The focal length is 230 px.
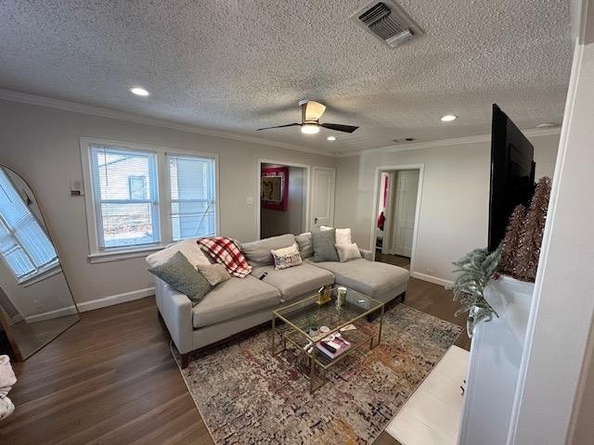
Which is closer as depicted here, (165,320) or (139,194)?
(165,320)

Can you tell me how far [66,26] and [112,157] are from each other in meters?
1.90

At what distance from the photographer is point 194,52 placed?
149cm

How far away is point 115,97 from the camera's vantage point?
2.34m

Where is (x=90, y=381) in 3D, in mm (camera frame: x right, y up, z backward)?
(-1592, -1227, -1800)

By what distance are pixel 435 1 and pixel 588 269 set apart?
119 centimetres

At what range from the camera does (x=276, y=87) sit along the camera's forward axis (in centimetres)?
197

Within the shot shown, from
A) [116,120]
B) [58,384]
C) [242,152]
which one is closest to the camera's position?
[58,384]

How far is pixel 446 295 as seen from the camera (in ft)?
11.5

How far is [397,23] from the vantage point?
117cm

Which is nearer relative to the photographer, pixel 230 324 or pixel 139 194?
pixel 230 324

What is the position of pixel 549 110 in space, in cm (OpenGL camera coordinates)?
(248, 110, -229)

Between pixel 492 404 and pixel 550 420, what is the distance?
313 millimetres

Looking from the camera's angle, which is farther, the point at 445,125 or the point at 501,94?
the point at 445,125

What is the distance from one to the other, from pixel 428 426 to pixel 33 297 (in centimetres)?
366

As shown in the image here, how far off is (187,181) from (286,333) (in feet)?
8.44

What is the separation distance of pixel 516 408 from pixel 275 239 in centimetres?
284

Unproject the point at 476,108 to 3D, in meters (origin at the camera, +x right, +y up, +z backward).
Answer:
(1.78, 1.13, -2.32)

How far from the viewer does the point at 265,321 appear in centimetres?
245

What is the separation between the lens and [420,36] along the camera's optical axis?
49.7 inches

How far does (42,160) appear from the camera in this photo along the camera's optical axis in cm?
246

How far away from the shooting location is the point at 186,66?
167 cm

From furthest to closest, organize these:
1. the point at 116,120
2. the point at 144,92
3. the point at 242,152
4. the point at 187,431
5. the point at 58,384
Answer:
1. the point at 242,152
2. the point at 116,120
3. the point at 144,92
4. the point at 58,384
5. the point at 187,431
